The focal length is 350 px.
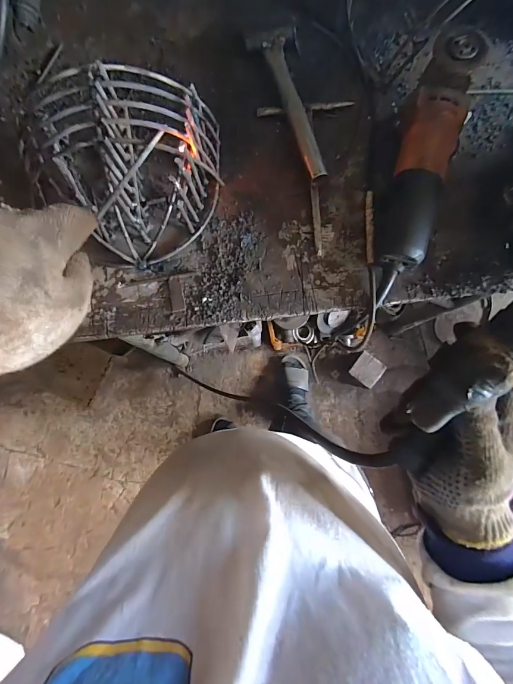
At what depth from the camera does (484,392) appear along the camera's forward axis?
0.675ft

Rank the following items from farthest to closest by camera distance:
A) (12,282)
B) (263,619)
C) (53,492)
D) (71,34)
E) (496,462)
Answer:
(53,492)
(71,34)
(496,462)
(263,619)
(12,282)

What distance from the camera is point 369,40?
1.637ft

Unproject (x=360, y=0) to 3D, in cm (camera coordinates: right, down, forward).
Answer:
(14.8, -48.8, 49.9)

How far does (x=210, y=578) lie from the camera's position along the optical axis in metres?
0.231

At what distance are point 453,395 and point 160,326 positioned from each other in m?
0.328

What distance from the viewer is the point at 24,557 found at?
1.207 meters

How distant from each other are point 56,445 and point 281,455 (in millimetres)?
1238

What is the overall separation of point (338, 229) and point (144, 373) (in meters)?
1.041

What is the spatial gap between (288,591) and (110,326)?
337 millimetres

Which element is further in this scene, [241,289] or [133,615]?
[241,289]

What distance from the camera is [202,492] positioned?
11.72 inches

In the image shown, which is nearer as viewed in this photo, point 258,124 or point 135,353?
point 258,124

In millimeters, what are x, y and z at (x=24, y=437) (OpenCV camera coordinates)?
(-837, 344, 1258)

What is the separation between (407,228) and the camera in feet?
1.328

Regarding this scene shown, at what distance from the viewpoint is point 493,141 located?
47.4 centimetres

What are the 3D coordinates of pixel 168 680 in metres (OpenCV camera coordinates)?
(-0.043, 0.165, 0.171)

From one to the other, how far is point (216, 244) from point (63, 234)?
0.261 m

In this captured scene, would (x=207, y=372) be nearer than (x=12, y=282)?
No

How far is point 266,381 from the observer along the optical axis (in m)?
1.280

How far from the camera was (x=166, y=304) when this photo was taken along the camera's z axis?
1.438 ft

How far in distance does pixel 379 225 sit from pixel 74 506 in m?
1.350

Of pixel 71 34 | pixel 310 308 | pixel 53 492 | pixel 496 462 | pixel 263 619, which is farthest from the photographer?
pixel 53 492
